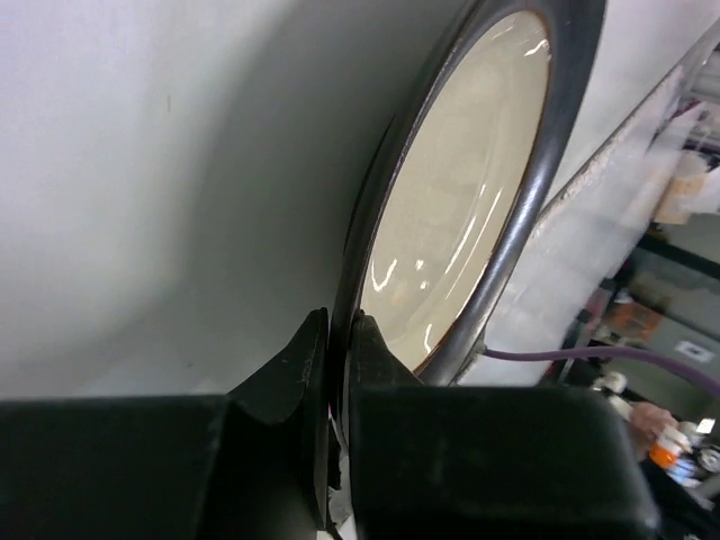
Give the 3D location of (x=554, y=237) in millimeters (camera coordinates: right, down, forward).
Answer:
(188, -32, 435)

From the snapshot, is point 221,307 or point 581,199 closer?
point 221,307

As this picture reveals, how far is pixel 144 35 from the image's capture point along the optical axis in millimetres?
94

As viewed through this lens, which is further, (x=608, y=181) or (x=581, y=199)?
(x=608, y=181)

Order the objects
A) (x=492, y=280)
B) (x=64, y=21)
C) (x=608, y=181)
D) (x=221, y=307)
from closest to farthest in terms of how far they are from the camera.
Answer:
(x=64, y=21)
(x=221, y=307)
(x=492, y=280)
(x=608, y=181)

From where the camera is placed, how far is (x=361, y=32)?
0.448 feet

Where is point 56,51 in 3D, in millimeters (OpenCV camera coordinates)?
(-60, -43, 85)

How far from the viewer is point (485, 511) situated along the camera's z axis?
0.029 m

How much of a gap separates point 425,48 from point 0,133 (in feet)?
0.438

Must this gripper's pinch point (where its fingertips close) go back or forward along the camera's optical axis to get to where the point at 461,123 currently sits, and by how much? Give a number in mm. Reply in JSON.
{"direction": "forward", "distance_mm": 42}

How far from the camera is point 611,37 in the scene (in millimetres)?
292

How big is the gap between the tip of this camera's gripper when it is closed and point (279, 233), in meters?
0.039

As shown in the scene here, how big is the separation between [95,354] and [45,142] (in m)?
0.060

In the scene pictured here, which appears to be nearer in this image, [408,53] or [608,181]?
[408,53]

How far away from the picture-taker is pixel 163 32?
0.097 metres

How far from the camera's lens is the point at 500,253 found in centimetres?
27.0

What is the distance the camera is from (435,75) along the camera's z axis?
0.119m

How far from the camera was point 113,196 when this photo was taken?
10.6 cm

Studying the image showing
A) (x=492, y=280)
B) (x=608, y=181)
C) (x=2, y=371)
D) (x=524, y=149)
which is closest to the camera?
(x=2, y=371)

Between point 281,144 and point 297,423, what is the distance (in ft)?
0.308

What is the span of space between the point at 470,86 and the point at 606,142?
0.304 m

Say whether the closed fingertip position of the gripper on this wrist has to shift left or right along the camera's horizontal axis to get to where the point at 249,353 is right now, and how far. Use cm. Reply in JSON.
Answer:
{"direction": "left", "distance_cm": 3.8}

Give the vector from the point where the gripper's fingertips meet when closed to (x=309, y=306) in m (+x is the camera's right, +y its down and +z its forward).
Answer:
(-0.016, -0.003, 0.035)

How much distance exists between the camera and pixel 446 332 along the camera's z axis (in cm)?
27.3

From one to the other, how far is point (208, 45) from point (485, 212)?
17.8cm

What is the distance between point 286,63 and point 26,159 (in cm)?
6.8

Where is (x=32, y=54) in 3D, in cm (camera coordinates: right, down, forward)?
(-6.3, -4.1, 8.3)
